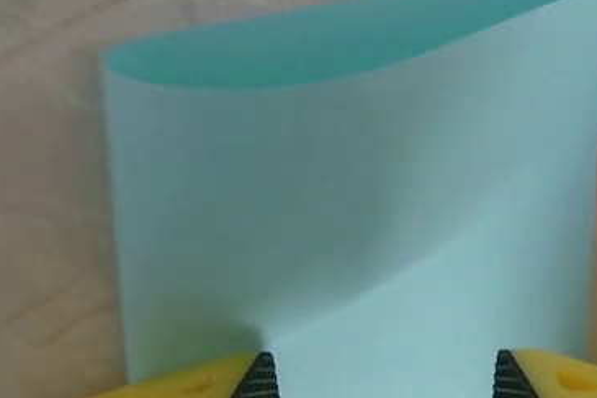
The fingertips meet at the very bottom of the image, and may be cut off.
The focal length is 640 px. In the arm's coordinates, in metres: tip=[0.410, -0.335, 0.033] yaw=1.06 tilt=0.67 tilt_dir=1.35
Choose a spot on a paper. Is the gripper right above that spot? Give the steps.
Paper: pixel (355, 180)
Going straight down, the gripper lands at: (341, 348)
Error right in the image ≈ 0.003 m
Error up in the image ≈ 0.028 m
Image right, in the arm's axes = (cos(yaw), sin(yaw)) = (cos(1.06), sin(1.06)) = (0.489, 0.872)
Image up, in the arm's axes = (-sin(yaw), cos(yaw)) = (-0.872, 0.489)
Move = error right × image right + error up × image up = 0.003 × (0.489, 0.872) + 0.028 × (-0.872, 0.489) = (-0.023, 0.016) m
Target = tip + move = (0.410, -0.335) + (-0.023, 0.016) = (0.387, -0.319) m
Length of the move = √((-0.023)² + 0.016²) = 0.028 m
Lined up (within 0.02 m)? 0.028 ≥ 0.02, so no
